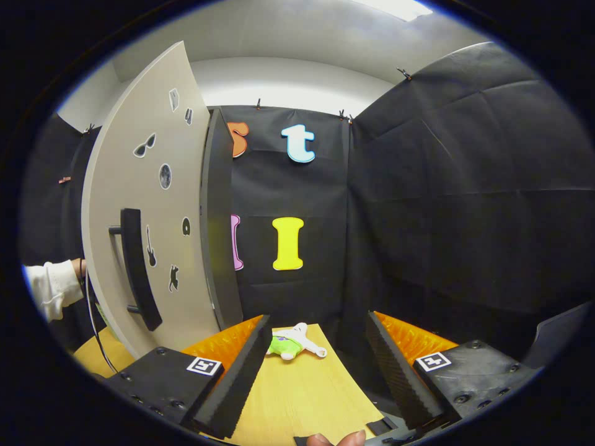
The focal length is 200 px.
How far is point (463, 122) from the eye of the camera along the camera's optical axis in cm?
38.7

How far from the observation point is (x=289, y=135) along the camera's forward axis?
1042 mm

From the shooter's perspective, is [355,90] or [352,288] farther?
[355,90]

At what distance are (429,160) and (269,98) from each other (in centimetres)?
104.2

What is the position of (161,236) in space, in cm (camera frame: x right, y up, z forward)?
(-20.9, -2.1, 25.2)

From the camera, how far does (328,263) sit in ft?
3.642

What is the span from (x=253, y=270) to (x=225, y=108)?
41.74 inches

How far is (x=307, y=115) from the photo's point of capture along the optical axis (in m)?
1.096

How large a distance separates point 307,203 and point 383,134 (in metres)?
0.580

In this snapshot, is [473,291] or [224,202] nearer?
[473,291]

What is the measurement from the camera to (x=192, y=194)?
39.8 cm

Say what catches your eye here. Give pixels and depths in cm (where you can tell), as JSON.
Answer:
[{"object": "small plush toy", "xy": [291, 344], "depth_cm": 58.4}, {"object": "wooden tabletop", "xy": [300, 397]}, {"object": "cabinet door", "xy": [149, 204], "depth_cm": 21.6}]

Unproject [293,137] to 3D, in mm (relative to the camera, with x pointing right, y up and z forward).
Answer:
(-31, 556, 1048)

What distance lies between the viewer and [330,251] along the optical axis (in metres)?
1.115

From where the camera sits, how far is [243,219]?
0.975m

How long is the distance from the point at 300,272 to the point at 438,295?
2.382 ft

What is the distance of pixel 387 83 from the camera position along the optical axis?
132.6 centimetres
